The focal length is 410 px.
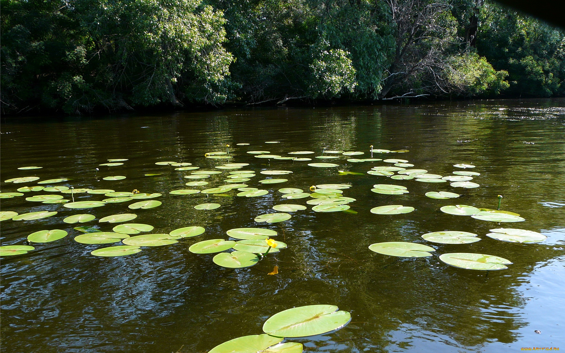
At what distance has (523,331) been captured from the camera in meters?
1.64

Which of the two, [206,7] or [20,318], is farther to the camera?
[206,7]

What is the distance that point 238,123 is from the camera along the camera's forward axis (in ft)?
37.2

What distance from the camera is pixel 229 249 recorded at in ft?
8.28

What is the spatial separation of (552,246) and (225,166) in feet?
11.6

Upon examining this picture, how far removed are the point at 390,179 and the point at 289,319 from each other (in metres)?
2.87

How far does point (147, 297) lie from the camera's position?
6.52ft

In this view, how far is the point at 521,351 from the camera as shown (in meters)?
1.52

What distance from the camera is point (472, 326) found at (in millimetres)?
1674

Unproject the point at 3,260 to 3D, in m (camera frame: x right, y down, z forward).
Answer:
(-1.65, 0.50, 2.42)

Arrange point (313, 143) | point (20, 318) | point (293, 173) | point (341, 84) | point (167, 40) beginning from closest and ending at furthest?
point (20, 318)
point (293, 173)
point (313, 143)
point (167, 40)
point (341, 84)

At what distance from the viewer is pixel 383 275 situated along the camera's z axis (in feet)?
7.05

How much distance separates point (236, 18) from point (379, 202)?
15.0 meters

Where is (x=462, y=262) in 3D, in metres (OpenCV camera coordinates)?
(0.97, 0.46, 2.19)

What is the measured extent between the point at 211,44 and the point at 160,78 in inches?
85.8

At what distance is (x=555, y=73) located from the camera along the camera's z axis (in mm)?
24078

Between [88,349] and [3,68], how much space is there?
17.5m

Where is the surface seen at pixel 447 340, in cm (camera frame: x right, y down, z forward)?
(64, 64, 159)

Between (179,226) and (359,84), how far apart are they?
1620 centimetres

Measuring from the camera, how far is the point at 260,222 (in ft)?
9.82

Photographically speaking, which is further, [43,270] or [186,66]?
[186,66]

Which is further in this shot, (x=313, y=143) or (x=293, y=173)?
(x=313, y=143)

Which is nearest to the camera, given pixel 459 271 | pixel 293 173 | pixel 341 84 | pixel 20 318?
pixel 20 318
